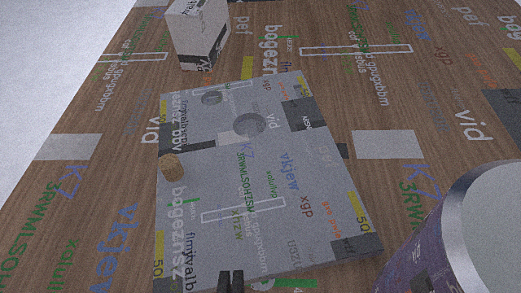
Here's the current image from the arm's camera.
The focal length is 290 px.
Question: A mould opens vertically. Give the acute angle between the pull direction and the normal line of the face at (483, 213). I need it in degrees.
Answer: Roughly 0°

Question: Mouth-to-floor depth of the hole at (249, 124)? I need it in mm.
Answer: Roughly 8 mm

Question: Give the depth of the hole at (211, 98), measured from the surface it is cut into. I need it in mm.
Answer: Roughly 7 mm

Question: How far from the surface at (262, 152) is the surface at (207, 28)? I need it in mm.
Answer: Roughly 154 mm

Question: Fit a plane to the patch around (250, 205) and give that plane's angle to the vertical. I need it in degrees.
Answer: Roughly 90°

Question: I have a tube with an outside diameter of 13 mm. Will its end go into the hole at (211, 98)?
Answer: Yes

